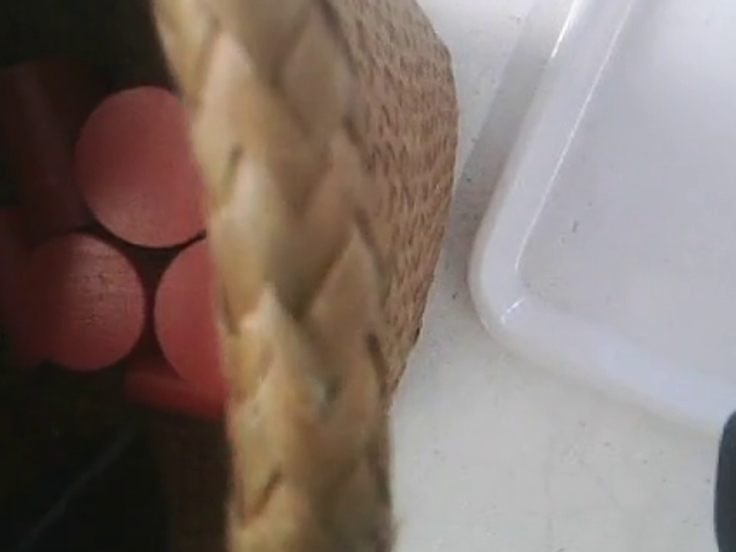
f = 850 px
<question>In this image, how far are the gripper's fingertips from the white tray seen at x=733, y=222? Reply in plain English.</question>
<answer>Straight-line range from the fingertips to the white tray seen at x=733, y=222: 208 mm.</answer>
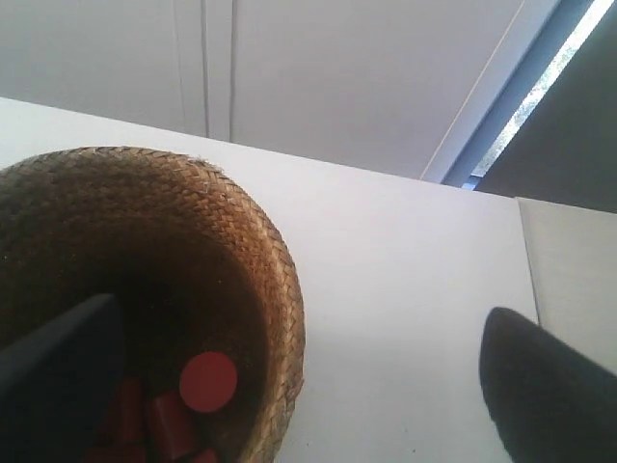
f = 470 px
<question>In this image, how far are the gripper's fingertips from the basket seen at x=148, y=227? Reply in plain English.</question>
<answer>Straight-line range from the fingertips to the basket seen at x=148, y=227: 301 mm.</answer>
